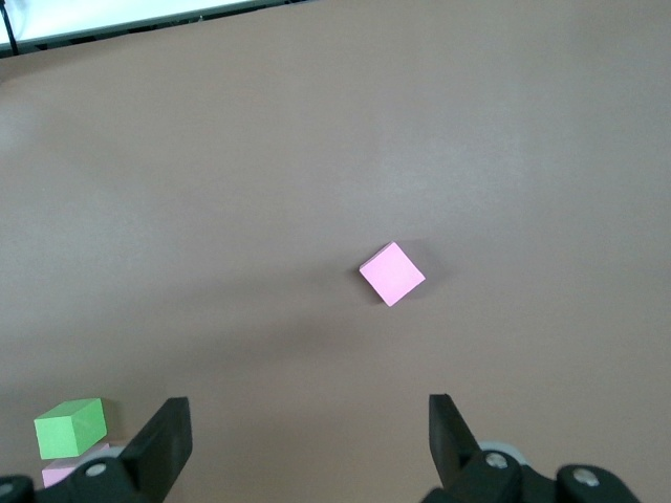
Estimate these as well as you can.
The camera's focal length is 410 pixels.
[request] So how far is the spot at pixel column 128, row 264 from the spot at pixel column 291, row 367 (centimetres)?
[reply] Roughly 29.3 cm in a straight line.
[request] What depth does the camera see the loose pink block at pixel column 391, row 274 at (centimetres)?
[reply] Estimated at 52.5 cm.
[request] What's the camera depth reading for the spot at pixel column 128, row 264 (centimetres)?
[reply] Roughly 61.4 cm from the viewpoint.
[request] Depth of the spot at pixel column 269, row 305 from the viewer (centimetres)?
[reply] The depth is 60.2 cm.
[request] Camera-to-spot at pixel column 334, row 463 range (centimetres)?
[reply] It's 61.1 cm away.
